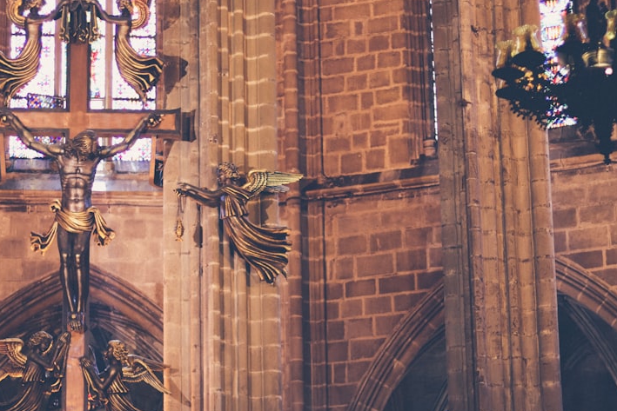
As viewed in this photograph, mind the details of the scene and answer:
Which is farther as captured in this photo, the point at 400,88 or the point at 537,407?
the point at 400,88

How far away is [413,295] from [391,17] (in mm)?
2940

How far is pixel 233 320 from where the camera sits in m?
18.3

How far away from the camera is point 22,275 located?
2294 cm

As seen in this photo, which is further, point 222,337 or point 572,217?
point 572,217

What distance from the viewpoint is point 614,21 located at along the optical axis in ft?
51.3

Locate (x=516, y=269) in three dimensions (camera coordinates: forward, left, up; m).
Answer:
(18.63, -1.71, -0.53)

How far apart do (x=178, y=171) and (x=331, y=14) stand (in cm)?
489

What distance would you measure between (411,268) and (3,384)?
449cm

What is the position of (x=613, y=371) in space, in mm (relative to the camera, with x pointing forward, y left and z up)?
(22506, -3029, -1653)

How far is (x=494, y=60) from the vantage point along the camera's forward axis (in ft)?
62.8

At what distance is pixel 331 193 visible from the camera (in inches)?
889

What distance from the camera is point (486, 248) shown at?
1866 cm

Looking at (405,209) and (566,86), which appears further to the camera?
(405,209)

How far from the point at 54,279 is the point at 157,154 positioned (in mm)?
3743

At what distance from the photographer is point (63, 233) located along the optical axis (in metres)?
18.4

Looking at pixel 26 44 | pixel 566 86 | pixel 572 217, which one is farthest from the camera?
pixel 572 217

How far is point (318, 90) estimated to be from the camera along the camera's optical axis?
2293 cm

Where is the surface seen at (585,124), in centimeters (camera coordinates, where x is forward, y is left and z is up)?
(1594, -195, 57)

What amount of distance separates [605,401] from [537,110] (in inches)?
295

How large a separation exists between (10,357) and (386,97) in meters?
6.07

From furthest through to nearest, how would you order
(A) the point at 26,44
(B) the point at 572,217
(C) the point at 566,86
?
(B) the point at 572,217, (A) the point at 26,44, (C) the point at 566,86

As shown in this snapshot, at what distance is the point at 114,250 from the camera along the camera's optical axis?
23158 millimetres
